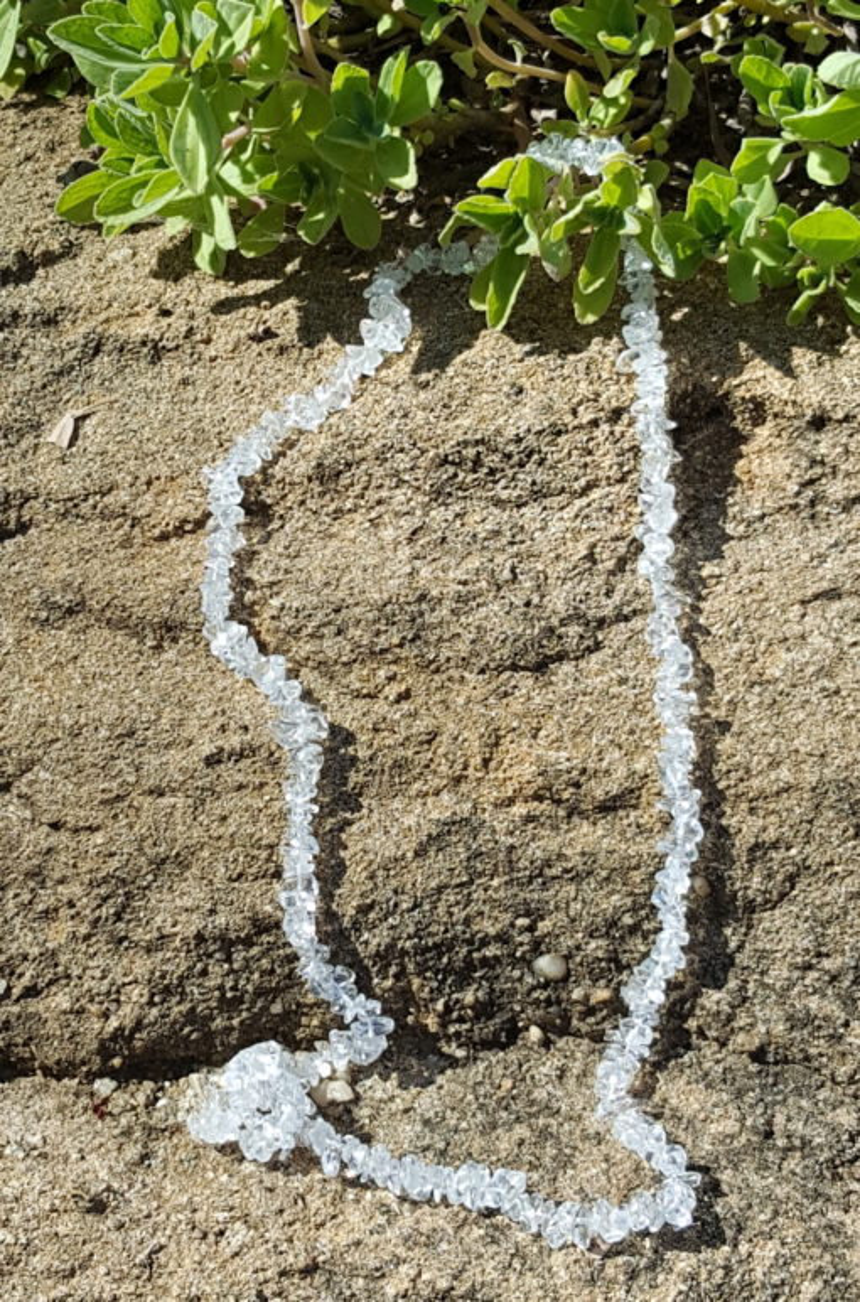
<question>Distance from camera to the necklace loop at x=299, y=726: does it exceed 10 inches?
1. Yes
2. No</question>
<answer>1. Yes</answer>
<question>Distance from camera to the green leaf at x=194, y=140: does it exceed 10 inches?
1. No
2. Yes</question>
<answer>2. Yes</answer>
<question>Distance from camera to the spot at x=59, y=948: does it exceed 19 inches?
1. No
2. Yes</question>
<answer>2. Yes</answer>
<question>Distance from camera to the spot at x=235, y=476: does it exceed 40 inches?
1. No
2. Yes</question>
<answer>1. No</answer>
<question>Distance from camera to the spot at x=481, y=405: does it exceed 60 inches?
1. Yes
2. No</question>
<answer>2. No</answer>
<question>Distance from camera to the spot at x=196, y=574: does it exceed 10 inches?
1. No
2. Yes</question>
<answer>2. Yes</answer>
